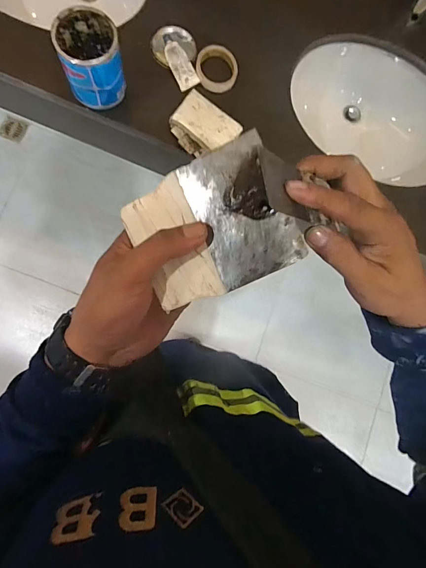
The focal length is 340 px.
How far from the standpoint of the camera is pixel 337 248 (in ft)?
0.83

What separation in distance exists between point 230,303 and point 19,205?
1.00 metres

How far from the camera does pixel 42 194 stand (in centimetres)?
148.7

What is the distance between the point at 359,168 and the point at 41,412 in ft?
1.01

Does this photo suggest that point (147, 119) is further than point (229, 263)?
Yes

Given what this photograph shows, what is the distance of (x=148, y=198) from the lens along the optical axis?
0.24m

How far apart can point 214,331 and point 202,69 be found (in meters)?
1.02

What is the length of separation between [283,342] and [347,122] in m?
0.91

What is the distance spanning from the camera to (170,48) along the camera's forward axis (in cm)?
71.7

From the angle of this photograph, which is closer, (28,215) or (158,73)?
(158,73)

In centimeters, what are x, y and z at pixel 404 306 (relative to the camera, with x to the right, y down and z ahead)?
(15.3, 1.8, 27.5)

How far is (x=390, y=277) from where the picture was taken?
25.8cm

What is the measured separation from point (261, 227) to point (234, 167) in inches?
1.68

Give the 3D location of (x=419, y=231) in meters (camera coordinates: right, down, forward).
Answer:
(0.526, -0.134, 0.877)

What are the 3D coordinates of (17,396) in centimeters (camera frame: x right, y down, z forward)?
(-15.5, 8.9, 27.3)

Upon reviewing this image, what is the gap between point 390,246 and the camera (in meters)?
0.25

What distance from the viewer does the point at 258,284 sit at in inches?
58.88

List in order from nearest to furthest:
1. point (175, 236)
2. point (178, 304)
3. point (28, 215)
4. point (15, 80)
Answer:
point (175, 236)
point (178, 304)
point (15, 80)
point (28, 215)

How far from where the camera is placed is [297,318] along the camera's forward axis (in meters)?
1.50

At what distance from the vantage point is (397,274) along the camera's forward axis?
0.26 m

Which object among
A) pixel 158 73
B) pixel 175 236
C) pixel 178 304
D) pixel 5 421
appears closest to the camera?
pixel 175 236

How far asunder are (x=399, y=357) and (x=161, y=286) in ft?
0.82

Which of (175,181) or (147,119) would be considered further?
(147,119)
